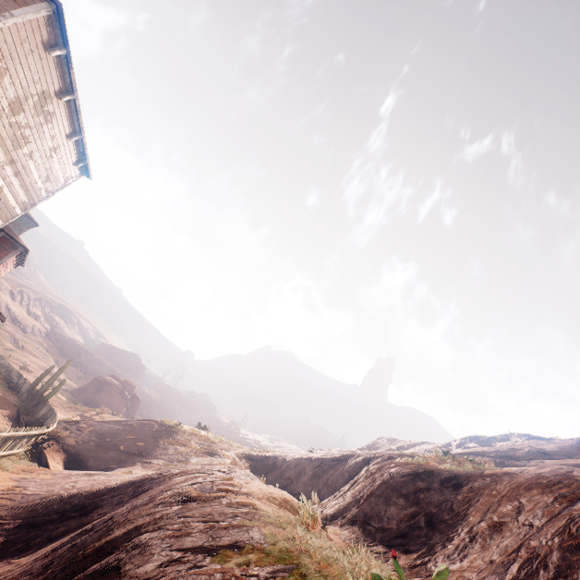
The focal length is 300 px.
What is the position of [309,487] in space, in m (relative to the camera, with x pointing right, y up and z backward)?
(0.99, -9.72, -14.65)

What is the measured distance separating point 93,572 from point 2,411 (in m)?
17.9

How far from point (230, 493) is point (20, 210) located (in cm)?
1593

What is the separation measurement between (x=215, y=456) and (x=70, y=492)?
11243 mm

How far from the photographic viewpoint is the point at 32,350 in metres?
47.0

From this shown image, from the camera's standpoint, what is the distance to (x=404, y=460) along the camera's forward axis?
977 centimetres

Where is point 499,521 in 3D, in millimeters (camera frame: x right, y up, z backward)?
(3782, -4177, -5355)

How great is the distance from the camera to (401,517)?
7219 millimetres

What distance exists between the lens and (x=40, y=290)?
7103cm

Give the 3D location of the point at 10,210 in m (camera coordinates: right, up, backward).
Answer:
(-12.14, 3.48, -12.87)

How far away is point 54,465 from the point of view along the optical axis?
1267 centimetres

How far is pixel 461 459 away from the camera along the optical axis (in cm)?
1151

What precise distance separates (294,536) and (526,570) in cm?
330

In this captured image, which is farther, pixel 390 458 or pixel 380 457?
pixel 380 457

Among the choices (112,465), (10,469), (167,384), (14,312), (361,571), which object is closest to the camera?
(361,571)

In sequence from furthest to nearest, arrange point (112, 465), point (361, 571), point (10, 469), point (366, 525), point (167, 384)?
point (167, 384) → point (112, 465) → point (10, 469) → point (366, 525) → point (361, 571)

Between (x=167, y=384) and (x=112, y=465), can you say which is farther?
(x=167, y=384)

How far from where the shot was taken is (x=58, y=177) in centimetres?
1390

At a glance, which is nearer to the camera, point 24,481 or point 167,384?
point 24,481

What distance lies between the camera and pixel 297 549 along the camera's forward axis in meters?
3.09

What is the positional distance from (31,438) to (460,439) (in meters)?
41.9

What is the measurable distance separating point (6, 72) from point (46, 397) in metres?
17.0

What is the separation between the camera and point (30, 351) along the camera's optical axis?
1796 inches
